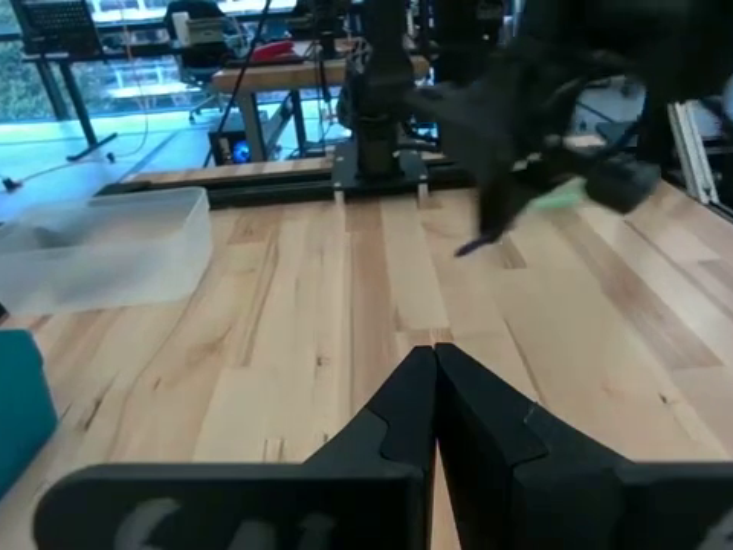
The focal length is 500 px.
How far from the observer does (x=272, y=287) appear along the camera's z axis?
0.464 metres

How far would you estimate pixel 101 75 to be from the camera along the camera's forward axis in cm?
378.9

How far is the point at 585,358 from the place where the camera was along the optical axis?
1.127ft

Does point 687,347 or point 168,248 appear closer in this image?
point 687,347

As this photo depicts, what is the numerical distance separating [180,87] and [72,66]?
2.468 feet

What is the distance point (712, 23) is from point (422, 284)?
0.923ft

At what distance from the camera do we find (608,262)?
45.6 cm

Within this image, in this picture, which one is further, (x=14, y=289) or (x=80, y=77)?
(x=80, y=77)

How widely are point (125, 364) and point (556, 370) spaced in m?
0.319

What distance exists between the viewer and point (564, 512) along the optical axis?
0.147 feet

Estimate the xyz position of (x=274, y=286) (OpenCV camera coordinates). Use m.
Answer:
(-0.086, 0.011, 0.467)

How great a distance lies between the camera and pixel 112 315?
44.4 centimetres

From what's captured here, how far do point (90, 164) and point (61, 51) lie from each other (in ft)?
2.464

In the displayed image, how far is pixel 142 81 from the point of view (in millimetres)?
3841

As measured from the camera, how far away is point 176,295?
17.96 inches

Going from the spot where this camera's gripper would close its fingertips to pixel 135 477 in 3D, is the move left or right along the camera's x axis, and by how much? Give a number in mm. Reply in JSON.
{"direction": "left", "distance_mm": 31}

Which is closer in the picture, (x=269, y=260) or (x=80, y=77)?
(x=269, y=260)

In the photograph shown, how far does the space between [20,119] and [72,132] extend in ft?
1.298

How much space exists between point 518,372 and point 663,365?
9.9 centimetres

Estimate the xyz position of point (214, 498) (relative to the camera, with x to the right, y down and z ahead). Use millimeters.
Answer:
(-11, 16, 36)

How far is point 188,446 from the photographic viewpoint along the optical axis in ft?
1.004

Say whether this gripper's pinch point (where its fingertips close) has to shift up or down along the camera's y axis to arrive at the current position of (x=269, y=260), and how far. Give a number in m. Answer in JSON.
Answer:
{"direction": "up", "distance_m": 0.035}

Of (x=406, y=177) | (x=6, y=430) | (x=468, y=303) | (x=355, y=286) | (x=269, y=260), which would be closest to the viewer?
(x=6, y=430)

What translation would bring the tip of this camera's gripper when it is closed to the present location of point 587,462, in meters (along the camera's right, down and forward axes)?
(0.011, 0.002, -0.053)

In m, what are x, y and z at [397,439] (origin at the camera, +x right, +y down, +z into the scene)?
(0.004, 0.021, 0.064)

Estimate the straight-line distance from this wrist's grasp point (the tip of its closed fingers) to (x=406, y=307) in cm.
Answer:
31.0

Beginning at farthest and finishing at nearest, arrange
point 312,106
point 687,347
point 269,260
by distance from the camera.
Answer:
point 312,106 → point 269,260 → point 687,347
